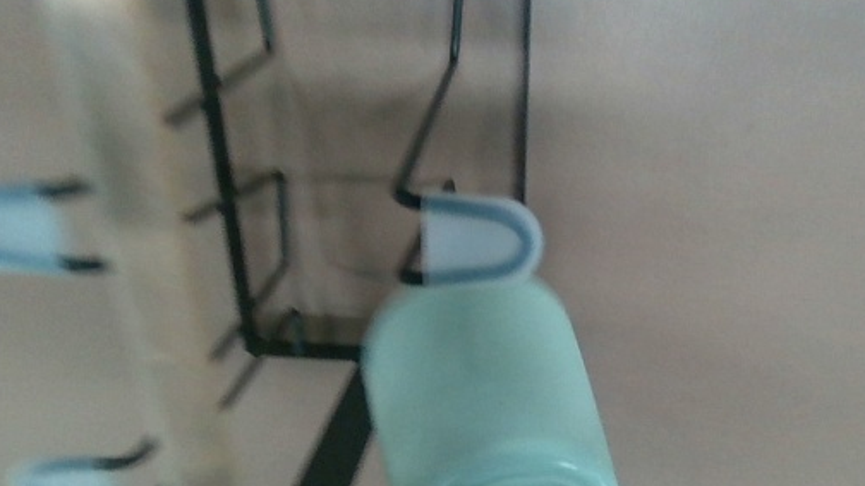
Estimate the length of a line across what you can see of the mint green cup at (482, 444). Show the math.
Physical size ≈ 6.1 cm
Edges: (386, 469), (597, 416)
Size in pixels = √((597 - 386)² + (469 - 416)²) = 218 px
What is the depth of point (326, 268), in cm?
30.6
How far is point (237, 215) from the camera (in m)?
0.29
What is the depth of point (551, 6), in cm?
25.3
